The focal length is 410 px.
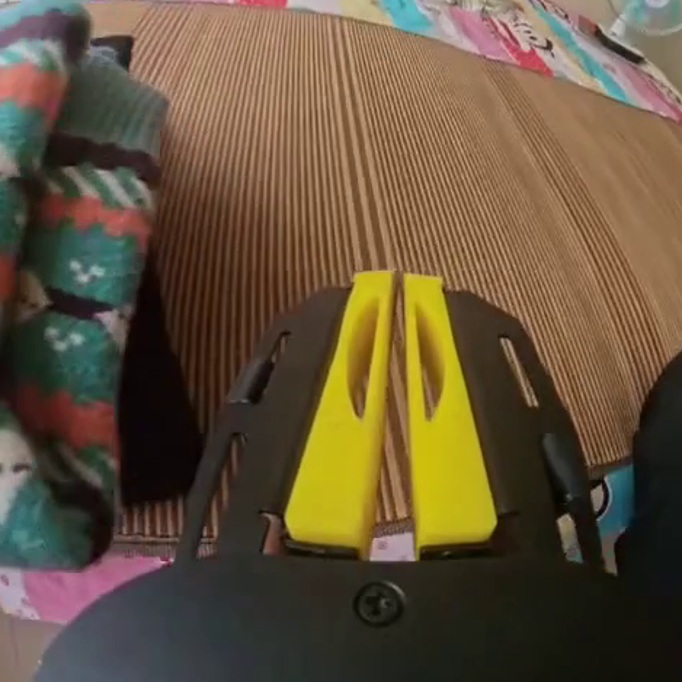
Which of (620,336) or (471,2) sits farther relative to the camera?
(471,2)

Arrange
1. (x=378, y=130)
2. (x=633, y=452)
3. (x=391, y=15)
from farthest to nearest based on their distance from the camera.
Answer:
1. (x=391, y=15)
2. (x=378, y=130)
3. (x=633, y=452)

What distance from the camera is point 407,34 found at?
780 mm

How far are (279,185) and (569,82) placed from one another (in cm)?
98.9

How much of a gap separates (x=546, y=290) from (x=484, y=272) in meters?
0.098

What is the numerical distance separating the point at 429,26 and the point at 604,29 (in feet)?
4.003

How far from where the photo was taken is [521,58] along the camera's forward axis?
891 mm

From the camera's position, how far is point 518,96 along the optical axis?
2.492ft

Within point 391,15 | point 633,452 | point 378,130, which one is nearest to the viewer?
point 633,452

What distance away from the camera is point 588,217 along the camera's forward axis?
0.614 meters

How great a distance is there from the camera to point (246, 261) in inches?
17.17

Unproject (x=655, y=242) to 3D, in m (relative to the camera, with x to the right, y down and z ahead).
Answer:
(0.614, -0.180, 0.637)

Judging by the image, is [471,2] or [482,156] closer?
[482,156]

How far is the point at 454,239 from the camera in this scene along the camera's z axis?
20.34 inches

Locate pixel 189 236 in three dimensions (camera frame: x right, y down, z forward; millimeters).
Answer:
(-170, -111, 433)

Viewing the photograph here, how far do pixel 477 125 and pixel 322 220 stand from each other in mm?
410

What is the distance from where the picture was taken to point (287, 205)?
481 millimetres

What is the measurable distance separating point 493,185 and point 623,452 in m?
0.440

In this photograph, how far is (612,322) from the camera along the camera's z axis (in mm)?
518

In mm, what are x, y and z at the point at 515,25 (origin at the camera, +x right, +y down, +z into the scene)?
(561, -1045, 1020)

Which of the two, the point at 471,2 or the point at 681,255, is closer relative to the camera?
the point at 681,255

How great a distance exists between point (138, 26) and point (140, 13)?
0.228 ft

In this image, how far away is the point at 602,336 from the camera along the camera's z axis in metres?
0.502
